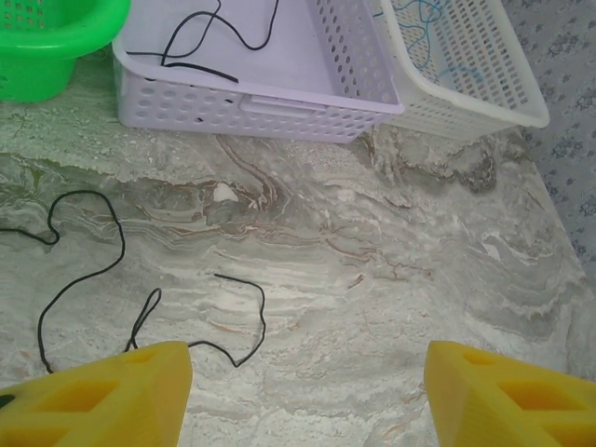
Guess how far pixel (512, 348) is from the lens. I need it in m.
0.429 m
Guess how far pixel (253, 209) is from the lens. I need it in m.
0.324 m
Guess how far pixel (225, 121) is from the lens. I need it in m.
0.308 m
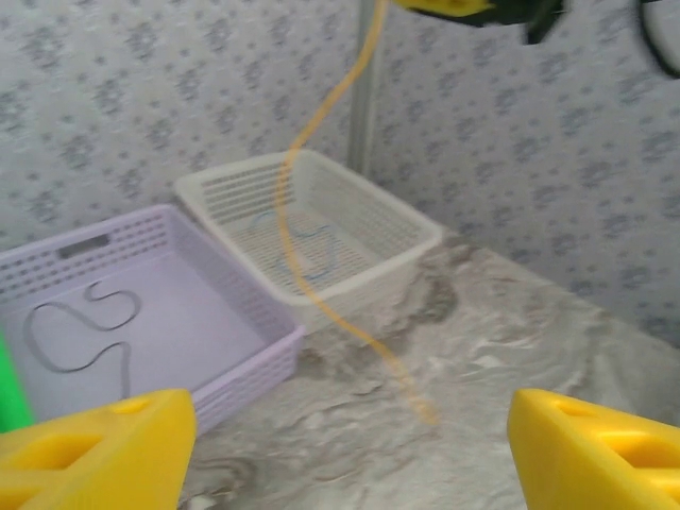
Guess how far the marble bench near (498, 351) is from the lens. I need it in m.
0.547 m
Guess how far the white slatted plastic basket near (415, 228) is from the lens. I need it in m.
0.604 m
Guess how far pixel (33, 215) is from the lens. I need it in m.
0.559 m
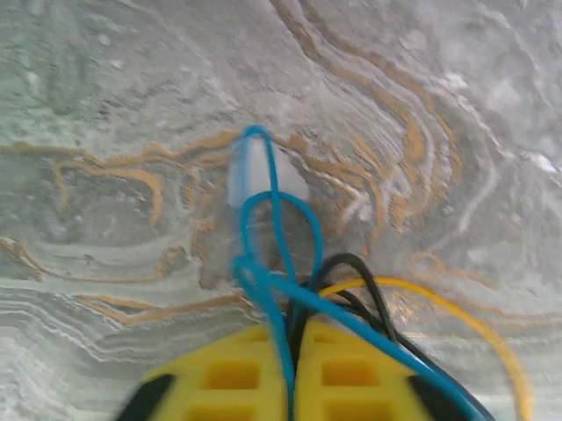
Guess how far pixel (239, 344) is from the lens. I need it in m.
0.076 m
Guess how far pixel (134, 344) is from the lens. I need it in m.
0.094 m
Guess how far pixel (31, 231) is from the lens. I need it in m.
0.091 m
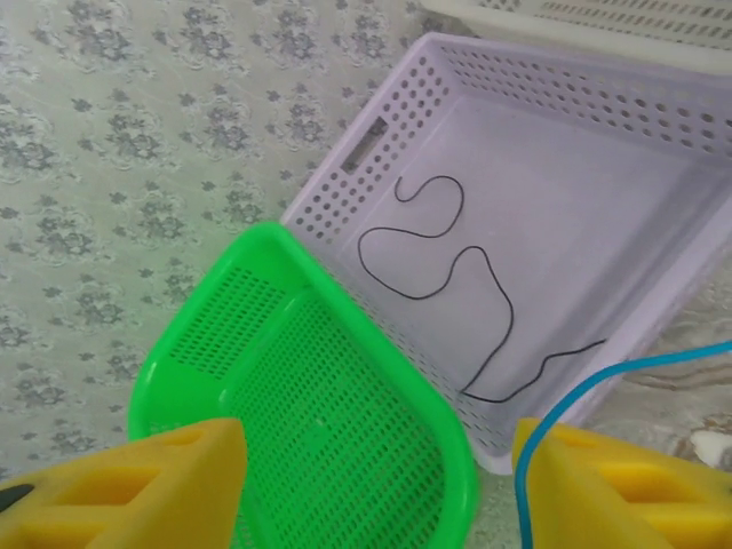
Guess how far the white plastic basket near (595, 17) is from the lens. I need it in m.
0.423 m
Guess how far pixel (300, 232) is from the lens. I need it in m.
0.479 m
Guess how far pixel (133, 34) is from the lens. I need it in m.
0.379 m
